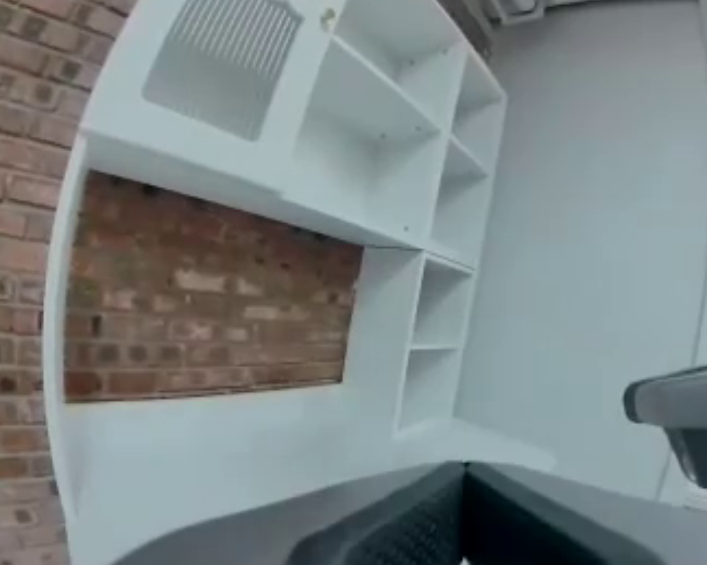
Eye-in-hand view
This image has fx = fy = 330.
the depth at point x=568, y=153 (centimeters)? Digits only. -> 112.3
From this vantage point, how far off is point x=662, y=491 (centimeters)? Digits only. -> 64.1
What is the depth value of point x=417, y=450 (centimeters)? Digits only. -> 77.2
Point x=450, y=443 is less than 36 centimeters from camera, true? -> no
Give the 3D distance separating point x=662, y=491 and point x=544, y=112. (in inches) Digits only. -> 65.2
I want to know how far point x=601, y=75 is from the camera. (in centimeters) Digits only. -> 105.7
